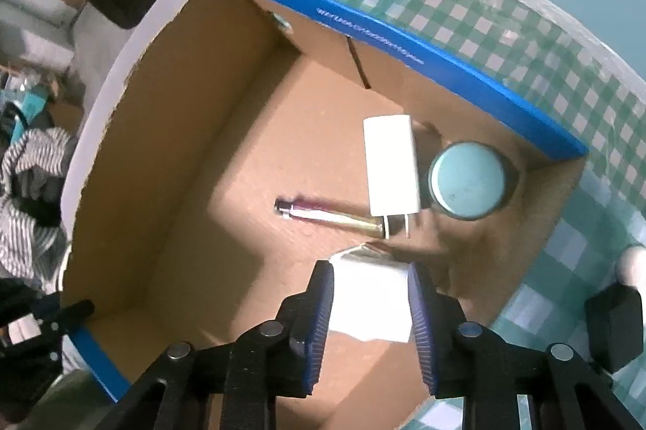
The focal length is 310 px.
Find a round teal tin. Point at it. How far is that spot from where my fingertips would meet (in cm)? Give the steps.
Where the fingertips would meet: pixel (372, 278), depth ≈ 12.9 cm
Round teal tin: pixel (466, 180), depth ≈ 15.7 cm
Ahead = object depth − fingertip depth = 15.7 − 12.9 = 2.8 cm
Right of the fingertips ≈ 4.9 cm
Down from the fingertips ≈ -4.3 cm
Total distance = √(ahead² + right² + down²) = √(2.8² + 4.9² + (-4.3)²) = 7.1 cm
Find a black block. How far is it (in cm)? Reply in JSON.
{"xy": [615, 321], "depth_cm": 16.3}
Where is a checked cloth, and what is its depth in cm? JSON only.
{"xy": [609, 150], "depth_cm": 51.0}
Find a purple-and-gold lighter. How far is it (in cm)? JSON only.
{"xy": [328, 215], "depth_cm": 22.0}
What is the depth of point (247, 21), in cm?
18.8
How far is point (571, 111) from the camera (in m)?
0.515
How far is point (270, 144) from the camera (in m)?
0.237
